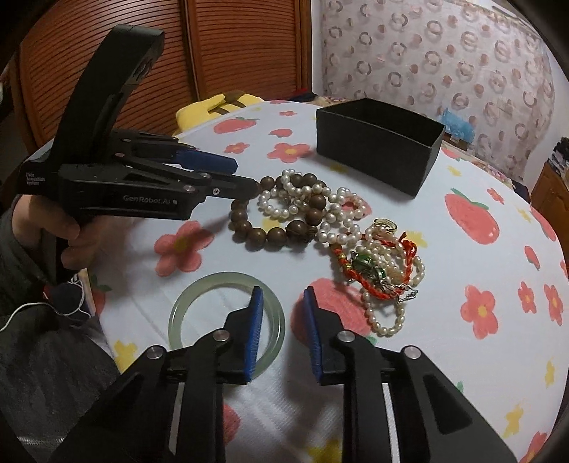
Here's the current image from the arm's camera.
1. Tell me by how much pixel (279, 144) is farther from the camera than pixel (424, 314).
Estimated 15.8 cm.
2. How far is the green charm at (366, 265) from me, looking through this camera?
Somewhere near 13.2 cm.
3. How far away from the viewer does pixel (354, 83) sit?
Somewhere near 168.0 cm.
4. For this image, determine the depth of pixel (227, 274).
Somewhere near 14.5 cm.
5. which is deeper pixel (330, 281) or pixel (239, 69)
Pixel (239, 69) is farther.
6. From where this photo was taken, how far away is pixel (229, 123)?
Pixel (229, 123) sits about 35.3 cm away.
7. Let me check the distance from the green charm at (366, 265) to pixel (279, 144).
They're about 21.0 cm apart.
